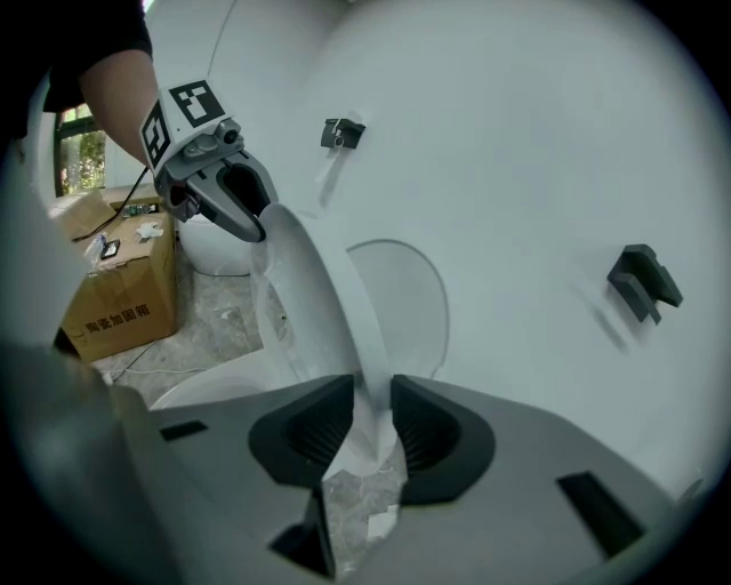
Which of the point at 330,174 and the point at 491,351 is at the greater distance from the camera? The point at 330,174, it's more distant.
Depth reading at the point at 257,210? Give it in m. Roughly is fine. Depth: 0.19 m.
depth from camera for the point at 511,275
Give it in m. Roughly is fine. Estimated at 0.36 m.
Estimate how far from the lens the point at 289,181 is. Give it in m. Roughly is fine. It's about 1.07 m away.
